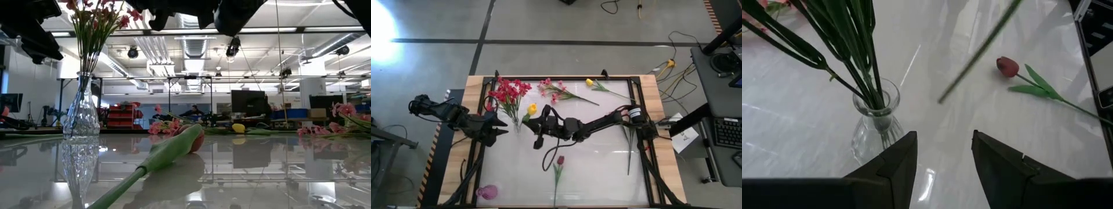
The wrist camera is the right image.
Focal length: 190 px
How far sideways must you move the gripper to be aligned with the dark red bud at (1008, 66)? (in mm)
right by 148
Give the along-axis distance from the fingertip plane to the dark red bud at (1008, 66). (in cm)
28.4
